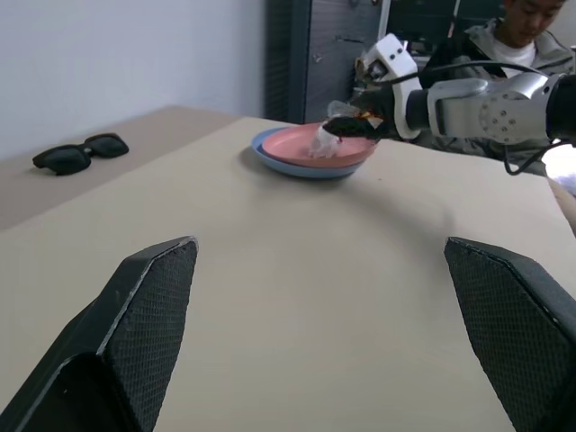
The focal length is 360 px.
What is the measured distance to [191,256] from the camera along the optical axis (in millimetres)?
97

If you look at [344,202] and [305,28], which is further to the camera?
[305,28]

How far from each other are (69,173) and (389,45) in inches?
18.14

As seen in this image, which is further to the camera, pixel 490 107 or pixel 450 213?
pixel 450 213

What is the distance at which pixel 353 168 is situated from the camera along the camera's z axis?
1.679ft

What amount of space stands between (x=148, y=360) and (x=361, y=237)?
343 mm

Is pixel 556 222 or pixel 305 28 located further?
pixel 305 28

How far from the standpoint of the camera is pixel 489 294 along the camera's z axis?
0.079 m

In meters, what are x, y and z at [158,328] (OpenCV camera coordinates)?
(-0.027, 0.023, 0.075)

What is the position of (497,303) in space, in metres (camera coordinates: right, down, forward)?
(0.045, 0.019, 0.076)

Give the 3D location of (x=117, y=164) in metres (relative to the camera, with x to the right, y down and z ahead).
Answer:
(-0.261, -0.083, 0.539)

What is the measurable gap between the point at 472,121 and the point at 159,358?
15.49 inches

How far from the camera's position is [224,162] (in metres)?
0.557

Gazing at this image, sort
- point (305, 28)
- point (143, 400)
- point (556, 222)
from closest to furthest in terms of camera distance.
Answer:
1. point (143, 400)
2. point (556, 222)
3. point (305, 28)

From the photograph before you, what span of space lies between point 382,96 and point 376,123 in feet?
0.114

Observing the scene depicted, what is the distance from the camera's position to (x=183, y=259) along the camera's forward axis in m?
0.092

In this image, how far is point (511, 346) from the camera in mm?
72

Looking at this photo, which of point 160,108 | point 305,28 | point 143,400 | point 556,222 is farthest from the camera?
point 305,28

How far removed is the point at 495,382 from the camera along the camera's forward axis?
77 millimetres

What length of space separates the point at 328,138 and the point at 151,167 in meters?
0.269

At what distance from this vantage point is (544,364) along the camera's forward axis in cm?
6.2

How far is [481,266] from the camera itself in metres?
0.083

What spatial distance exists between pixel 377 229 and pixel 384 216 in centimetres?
3.4
